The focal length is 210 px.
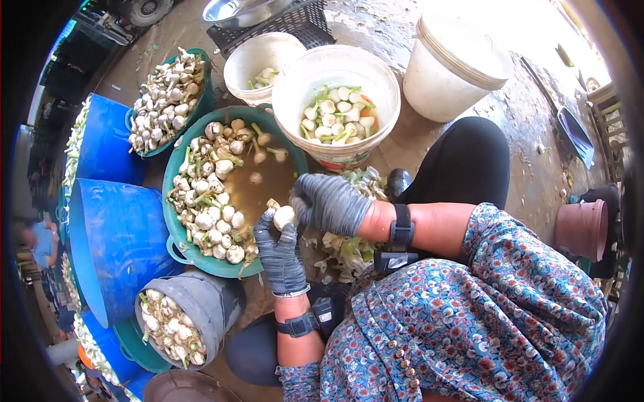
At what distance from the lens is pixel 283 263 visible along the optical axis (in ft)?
0.992

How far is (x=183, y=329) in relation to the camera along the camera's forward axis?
0.390 metres

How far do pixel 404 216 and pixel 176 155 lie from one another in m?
0.751

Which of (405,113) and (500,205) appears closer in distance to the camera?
(500,205)

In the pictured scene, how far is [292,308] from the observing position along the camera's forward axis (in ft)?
1.001

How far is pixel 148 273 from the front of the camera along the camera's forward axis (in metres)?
0.529

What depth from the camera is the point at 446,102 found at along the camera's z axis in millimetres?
501

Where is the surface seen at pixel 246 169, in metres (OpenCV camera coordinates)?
(-0.242, -0.113, 0.616)

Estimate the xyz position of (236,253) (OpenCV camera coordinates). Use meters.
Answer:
(-0.271, 0.153, 0.590)

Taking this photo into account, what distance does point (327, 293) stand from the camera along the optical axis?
604 millimetres

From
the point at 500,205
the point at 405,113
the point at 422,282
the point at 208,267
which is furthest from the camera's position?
the point at 405,113

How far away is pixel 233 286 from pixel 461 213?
2.399 ft

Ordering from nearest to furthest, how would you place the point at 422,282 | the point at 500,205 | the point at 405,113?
the point at 422,282
the point at 500,205
the point at 405,113

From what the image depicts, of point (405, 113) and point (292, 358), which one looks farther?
point (405, 113)

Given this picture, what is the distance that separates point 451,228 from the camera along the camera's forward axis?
0.260m

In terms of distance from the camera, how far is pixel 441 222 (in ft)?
0.883

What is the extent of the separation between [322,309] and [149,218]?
0.729 m

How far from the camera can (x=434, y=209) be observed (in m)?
0.280

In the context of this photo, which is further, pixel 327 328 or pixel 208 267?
pixel 208 267

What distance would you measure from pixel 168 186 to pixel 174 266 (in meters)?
0.353

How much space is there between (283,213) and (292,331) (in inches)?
7.87

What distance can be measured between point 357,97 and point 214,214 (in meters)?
0.567

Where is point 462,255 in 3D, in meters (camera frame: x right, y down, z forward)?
(0.214, 0.078, 0.257)
